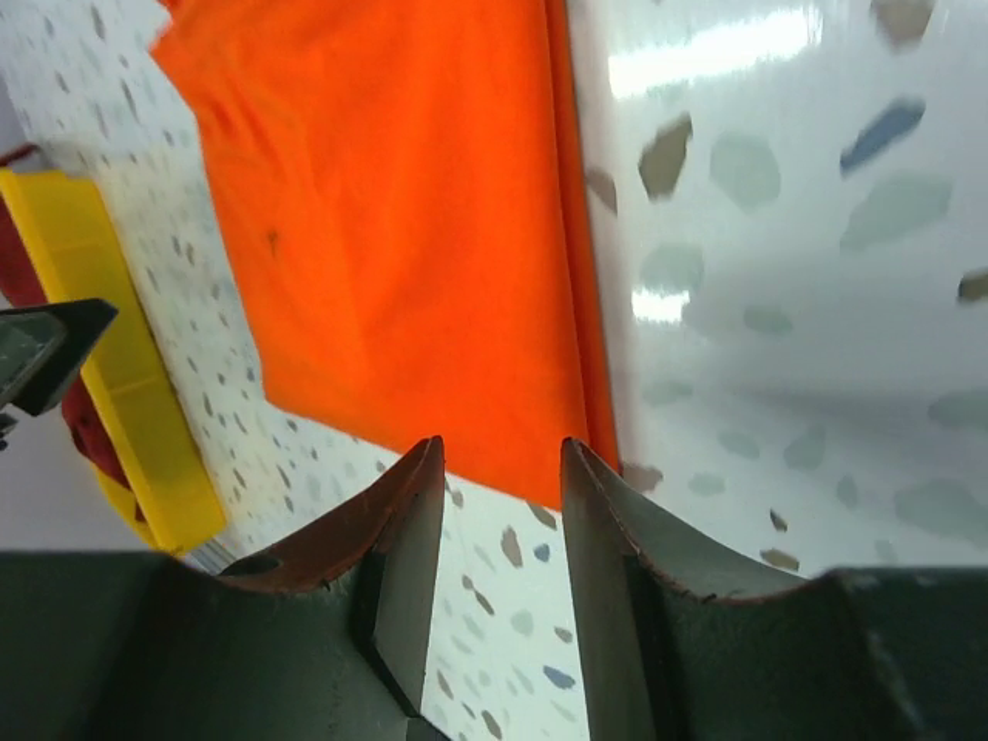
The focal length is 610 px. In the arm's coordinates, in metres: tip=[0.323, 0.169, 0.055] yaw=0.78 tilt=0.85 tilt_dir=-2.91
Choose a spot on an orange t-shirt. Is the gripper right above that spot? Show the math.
Orange t-shirt: at (402, 232)
Going straight down, the gripper lands at: (620, 383)
Error right in the picture ≈ -0.073 m
Error up in the picture ≈ 0.037 m
Picture right, in the arm's axes = (cos(yaw), sin(yaw)) = (cos(0.78), sin(0.78)) = (0.711, 0.703)
Picture up, in the arm's axes = (-sin(yaw), cos(yaw)) = (-0.703, 0.711)
Move = error right × picture right + error up × picture up = -0.073 × (0.711, 0.703) + 0.037 × (-0.703, 0.711) = (-0.078, -0.025) m
Goal = tip + move = (0.323, 0.169) + (-0.078, -0.025) = (0.245, 0.144) m
Distance to move = √((-0.078)² + (-0.025)²) = 0.082 m
Lined up (within 0.02 m)? 0.082 ≥ 0.02, so no
